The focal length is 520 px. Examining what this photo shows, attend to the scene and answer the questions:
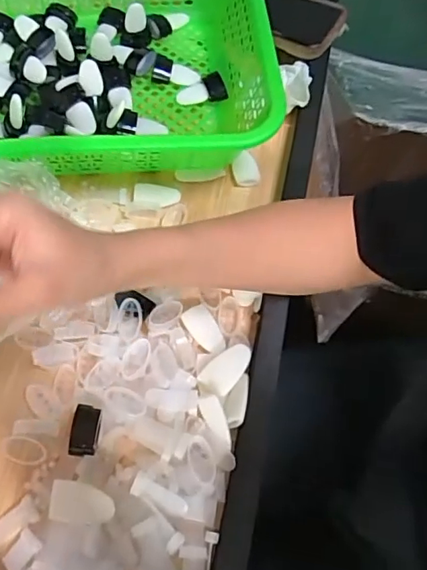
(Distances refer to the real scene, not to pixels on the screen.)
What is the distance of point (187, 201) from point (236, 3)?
21.7cm

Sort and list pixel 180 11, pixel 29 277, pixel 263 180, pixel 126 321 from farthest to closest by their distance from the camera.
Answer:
pixel 180 11 > pixel 263 180 > pixel 126 321 > pixel 29 277

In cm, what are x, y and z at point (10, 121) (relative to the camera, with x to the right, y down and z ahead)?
(-19.4, -15.6, 46.1)

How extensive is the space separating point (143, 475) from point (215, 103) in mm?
352

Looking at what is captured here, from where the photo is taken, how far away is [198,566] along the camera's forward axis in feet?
1.166

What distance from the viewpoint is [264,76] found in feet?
1.481

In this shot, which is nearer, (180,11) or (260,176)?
(260,176)

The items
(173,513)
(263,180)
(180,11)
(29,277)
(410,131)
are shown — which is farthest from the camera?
(410,131)

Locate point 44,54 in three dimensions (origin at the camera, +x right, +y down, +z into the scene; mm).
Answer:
(-176, -240, 501)

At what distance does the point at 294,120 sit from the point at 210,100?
0.282ft

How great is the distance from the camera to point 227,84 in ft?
1.702

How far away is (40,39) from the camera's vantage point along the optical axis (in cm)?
49.8

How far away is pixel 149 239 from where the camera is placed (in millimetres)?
317

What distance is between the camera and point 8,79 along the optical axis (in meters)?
0.489

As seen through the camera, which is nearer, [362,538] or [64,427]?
[64,427]

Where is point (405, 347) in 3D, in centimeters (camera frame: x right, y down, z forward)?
(17.3, 5.4, 51.7)

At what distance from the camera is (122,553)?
13.87 inches

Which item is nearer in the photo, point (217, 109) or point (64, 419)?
point (64, 419)

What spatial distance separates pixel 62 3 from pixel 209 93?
0.672 feet

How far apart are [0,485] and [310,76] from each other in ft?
1.506

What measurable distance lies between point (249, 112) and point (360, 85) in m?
0.262

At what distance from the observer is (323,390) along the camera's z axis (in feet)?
1.668

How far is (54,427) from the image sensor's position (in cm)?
37.6
